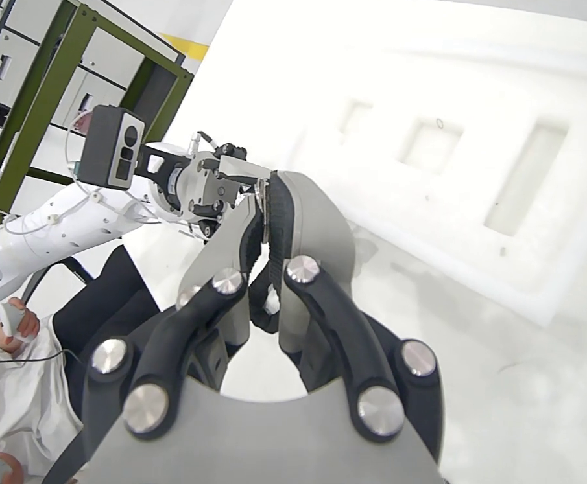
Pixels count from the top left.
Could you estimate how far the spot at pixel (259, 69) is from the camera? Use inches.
It's about 18.6 inches away.

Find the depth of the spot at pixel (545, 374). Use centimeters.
Its depth is about 26.0 centimeters.

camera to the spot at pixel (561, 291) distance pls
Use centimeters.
It's about 22.4 centimeters away.

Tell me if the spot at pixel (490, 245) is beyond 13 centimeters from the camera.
yes

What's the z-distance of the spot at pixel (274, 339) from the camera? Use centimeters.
It's about 41.4 centimeters away.

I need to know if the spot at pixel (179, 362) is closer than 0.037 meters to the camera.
no

